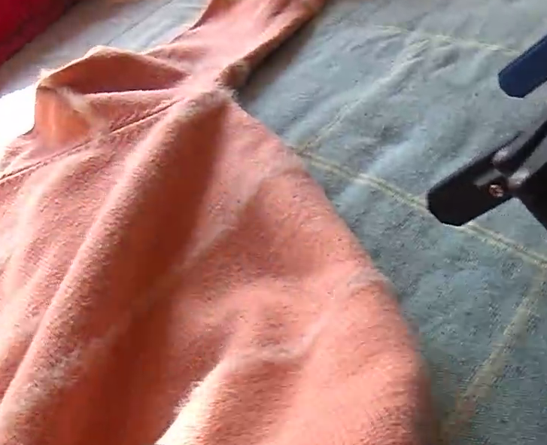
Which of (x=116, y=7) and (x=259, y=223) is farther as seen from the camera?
(x=116, y=7)

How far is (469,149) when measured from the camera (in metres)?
0.284

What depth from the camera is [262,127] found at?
0.319 meters

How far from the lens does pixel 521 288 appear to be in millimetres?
215

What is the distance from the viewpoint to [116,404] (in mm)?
211

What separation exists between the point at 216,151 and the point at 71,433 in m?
0.179

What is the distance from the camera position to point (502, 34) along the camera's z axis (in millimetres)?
364

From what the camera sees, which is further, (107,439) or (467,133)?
(467,133)

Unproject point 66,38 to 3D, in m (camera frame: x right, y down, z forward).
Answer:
(-0.257, -0.240, 0.651)

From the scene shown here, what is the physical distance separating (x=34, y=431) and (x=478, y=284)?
0.187m

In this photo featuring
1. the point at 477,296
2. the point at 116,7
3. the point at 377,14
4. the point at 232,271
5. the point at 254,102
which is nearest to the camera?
the point at 477,296

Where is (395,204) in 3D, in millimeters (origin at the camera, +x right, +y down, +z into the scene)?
(58, -10, 267)

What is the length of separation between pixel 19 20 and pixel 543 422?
76.9cm

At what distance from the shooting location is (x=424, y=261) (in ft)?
0.782

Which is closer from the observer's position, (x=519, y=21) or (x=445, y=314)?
(x=445, y=314)

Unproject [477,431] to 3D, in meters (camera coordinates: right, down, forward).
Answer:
(0.072, 0.072, 0.179)

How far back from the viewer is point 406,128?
30.8 cm

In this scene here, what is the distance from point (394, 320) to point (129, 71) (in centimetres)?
31.7

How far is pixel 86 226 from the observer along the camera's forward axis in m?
0.318

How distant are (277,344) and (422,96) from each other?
0.194 m

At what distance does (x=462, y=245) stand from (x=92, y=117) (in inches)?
10.85

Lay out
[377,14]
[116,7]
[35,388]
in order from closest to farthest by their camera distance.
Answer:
[35,388] < [377,14] < [116,7]

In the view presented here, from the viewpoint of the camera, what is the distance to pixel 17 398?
19.5cm
